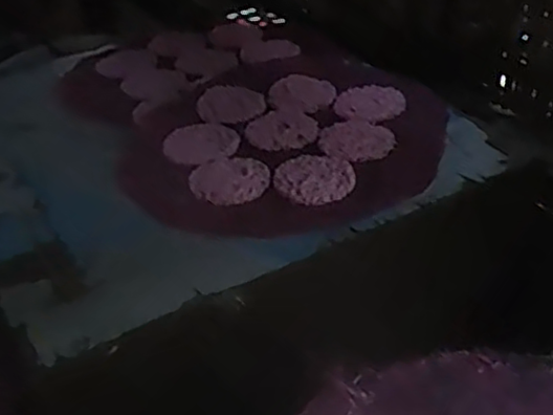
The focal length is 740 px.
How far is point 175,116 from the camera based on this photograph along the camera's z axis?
838 mm

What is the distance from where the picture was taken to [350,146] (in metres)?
0.770

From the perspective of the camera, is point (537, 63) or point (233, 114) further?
point (537, 63)

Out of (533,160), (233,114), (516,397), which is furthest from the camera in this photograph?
(233,114)

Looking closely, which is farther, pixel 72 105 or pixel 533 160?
pixel 72 105

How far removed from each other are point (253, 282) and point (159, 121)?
11.89 inches

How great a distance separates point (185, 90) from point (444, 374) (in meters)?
0.509

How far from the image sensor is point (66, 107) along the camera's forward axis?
885 millimetres

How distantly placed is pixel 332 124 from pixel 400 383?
0.348 m

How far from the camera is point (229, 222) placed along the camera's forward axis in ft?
2.314

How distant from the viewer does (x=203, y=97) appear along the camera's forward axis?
2.831ft

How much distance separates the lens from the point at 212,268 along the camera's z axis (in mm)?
608

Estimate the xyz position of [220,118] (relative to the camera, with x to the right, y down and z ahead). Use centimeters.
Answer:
(-6.3, -10.0, 84.0)

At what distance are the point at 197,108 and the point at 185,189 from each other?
0.153m

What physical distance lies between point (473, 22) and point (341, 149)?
35.7 centimetres

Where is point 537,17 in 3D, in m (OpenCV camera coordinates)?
(0.336, -0.244, 0.948)

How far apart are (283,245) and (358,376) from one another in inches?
5.76

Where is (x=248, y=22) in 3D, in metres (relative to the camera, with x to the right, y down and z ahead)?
(-0.041, -0.270, 1.086)

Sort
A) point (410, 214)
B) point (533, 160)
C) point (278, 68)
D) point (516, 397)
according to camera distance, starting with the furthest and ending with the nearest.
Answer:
point (278, 68)
point (533, 160)
point (410, 214)
point (516, 397)

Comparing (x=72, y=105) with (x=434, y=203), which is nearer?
(x=434, y=203)

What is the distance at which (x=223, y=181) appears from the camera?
0.718m

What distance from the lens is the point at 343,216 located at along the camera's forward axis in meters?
0.677

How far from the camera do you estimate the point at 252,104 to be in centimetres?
84.3
